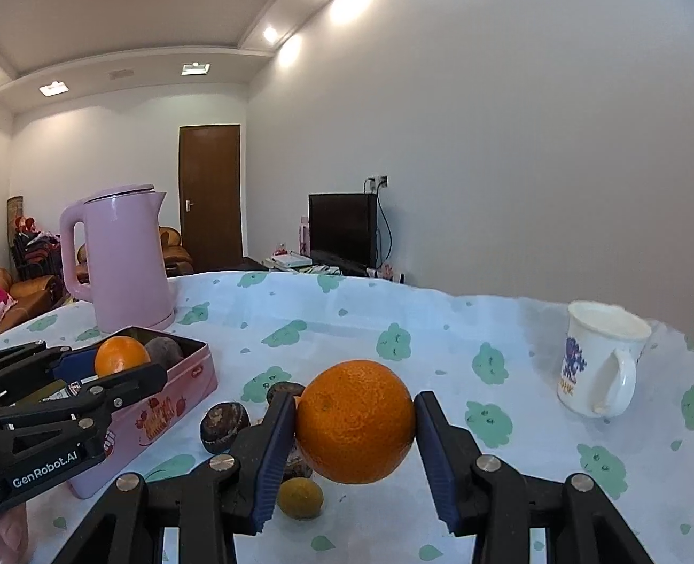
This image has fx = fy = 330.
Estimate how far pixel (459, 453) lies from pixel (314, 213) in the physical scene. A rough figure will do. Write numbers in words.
ninety-four inches
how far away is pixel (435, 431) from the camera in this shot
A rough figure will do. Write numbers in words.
three inches
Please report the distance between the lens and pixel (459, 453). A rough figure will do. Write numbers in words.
three inches
